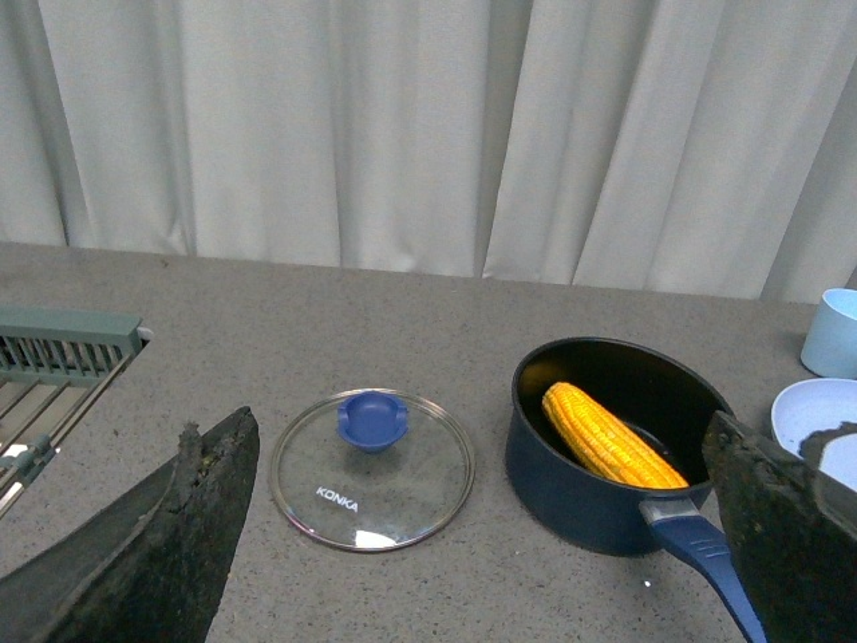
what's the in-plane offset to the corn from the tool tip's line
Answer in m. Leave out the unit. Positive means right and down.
(0.119, 0.206)
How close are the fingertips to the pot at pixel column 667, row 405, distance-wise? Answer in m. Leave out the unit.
0.412
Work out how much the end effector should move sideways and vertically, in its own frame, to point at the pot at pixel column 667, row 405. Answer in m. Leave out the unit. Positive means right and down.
(0.198, 0.219)
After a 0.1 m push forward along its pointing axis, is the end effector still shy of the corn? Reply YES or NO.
YES
